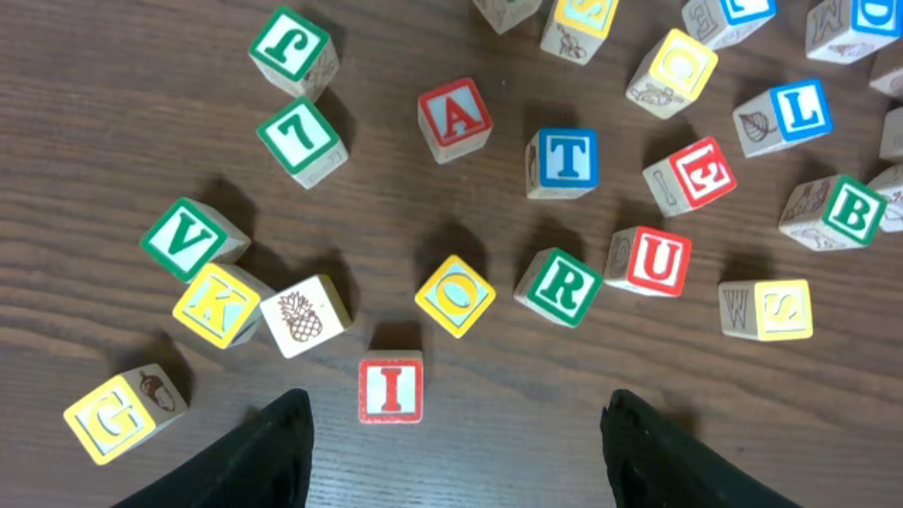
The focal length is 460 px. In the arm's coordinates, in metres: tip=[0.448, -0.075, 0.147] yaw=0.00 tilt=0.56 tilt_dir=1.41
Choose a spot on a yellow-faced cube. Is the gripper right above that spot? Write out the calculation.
Yellow-faced cube: at (456, 295)
Going straight down, the gripper lands at: (424, 344)
Offset right in the image ≈ 0.013 m
Offset up in the image ≈ 0.026 m
Image right, in the arm's axes = (cos(yaw), sin(yaw)) = (cos(0.00), sin(0.00)) = (1.000, 0.000)
Image up, in the arm's axes = (-sin(yaw), cos(yaw)) = (0.000, 1.000)
Move = offset right · image right + offset up · image up = 0.013 · (1.000, 0.000) + 0.026 · (0.000, 1.000) = (0.013, 0.026) m
Goal = tip + move = (0.448, -0.075) + (0.013, 0.026) = (0.461, -0.049) m
Length of the move = √(0.013² + 0.026²) = 0.029 m
Lined up (within 0.02 m)? 0.029 ≥ 0.02, so no
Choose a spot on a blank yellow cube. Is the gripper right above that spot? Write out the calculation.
Blank yellow cube: at (766, 305)
Going straight down, the gripper lands at: (424, 344)
Offset right in the image ≈ 0.173 m
Offset up in the image ≈ 0.023 m
Image right, in the arm's axes = (cos(yaw), sin(yaw)) = (cos(0.00), sin(0.00)) = (1.000, 0.000)
Image up, in the arm's axes = (-sin(yaw), cos(yaw)) = (0.000, 1.000)
Move = offset right · image right + offset up · image up = 0.173 · (1.000, 0.000) + 0.023 · (0.000, 1.000) = (0.173, 0.023) m
Goal = tip + move = (0.448, -0.075) + (0.173, 0.023) = (0.621, -0.052) m
Length of the move = √(0.173² + 0.023²) = 0.175 m
Lined up (within 0.02 m)? 0.175 ≥ 0.02, so no
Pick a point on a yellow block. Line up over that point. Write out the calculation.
Yellow block: at (107, 418)
Going straight down, the gripper lands at: (424, 344)
Offset right in the image ≈ -0.143 m
Offset up in the image ≈ -0.031 m
Image right, in the arm's axes = (cos(yaw), sin(yaw)) = (cos(0.00), sin(0.00)) = (1.000, 0.000)
Image up, in the arm's axes = (-sin(yaw), cos(yaw)) = (0.000, 1.000)
Move = offset right · image right + offset up · image up = -0.143 · (1.000, 0.000) + (-0.031) · (0.000, 1.000) = (-0.143, -0.031) m
Goal = tip + move = (0.448, -0.075) + (-0.143, -0.031) = (0.305, -0.106) m
Length of the move = √((-0.143)² + (-0.031)²) = 0.146 m
Lined up before moving (within 0.02 m)? 0.146 ≥ 0.02, so no
